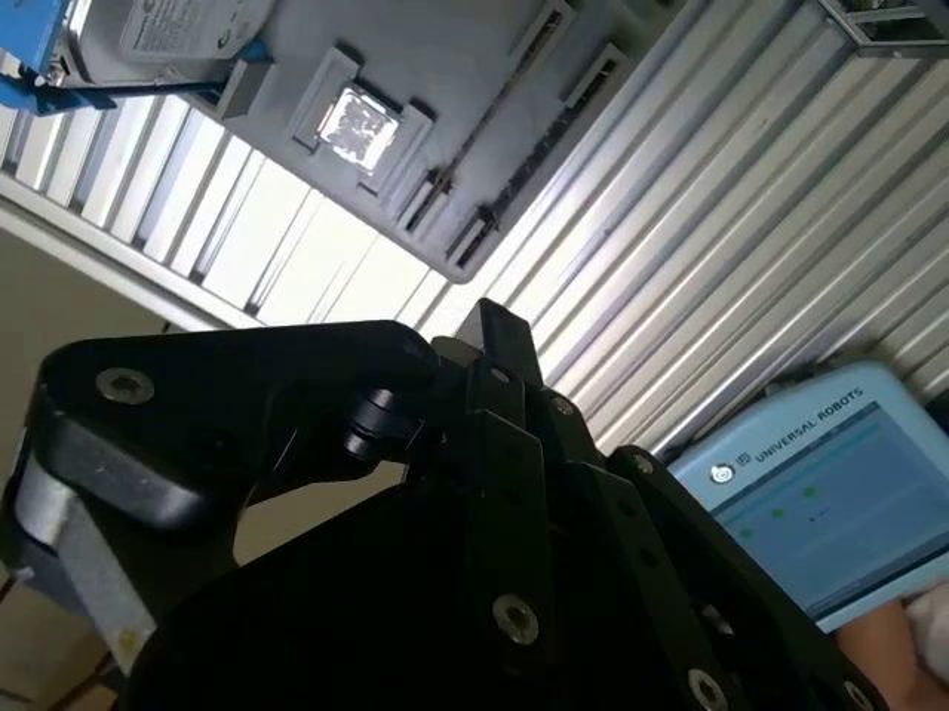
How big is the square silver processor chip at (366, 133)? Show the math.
Physical span ≈ 3.6 cm
Endpoints: (329, 109), (387, 147)
Apparent span = √((387 - 329)² + (147 - 109)²) = 69 px
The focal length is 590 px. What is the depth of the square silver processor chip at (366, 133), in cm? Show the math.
Distance from the camera = focal length · physical span / apparent span = 590 · 3.6 / 69 = 30.8 cm
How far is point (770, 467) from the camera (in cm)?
40.7
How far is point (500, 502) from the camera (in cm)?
7.9
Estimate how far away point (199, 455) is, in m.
0.069
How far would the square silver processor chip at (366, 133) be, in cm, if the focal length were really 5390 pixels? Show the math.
Distance from the camera = focal length · physical span / apparent span = 5390 · 3.6 / 69 = 281.2 cm
